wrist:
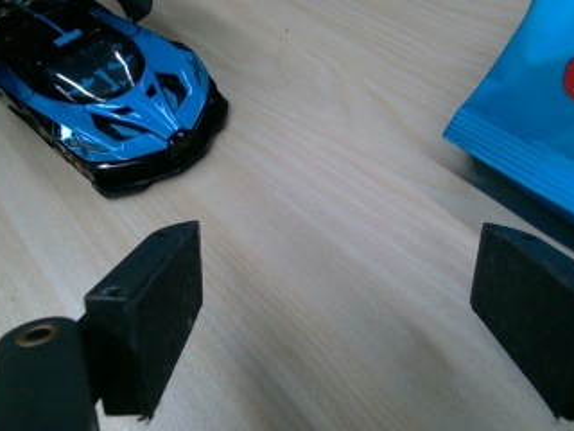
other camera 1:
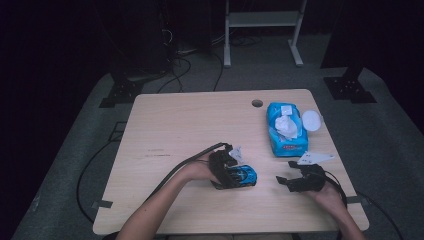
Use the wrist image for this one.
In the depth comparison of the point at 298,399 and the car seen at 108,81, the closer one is the point at 298,399.
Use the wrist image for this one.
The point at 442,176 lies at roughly 5.8in from the camera.
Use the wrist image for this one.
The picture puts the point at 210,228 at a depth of 5.6in.
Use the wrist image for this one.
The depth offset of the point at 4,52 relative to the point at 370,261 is 1.3in.
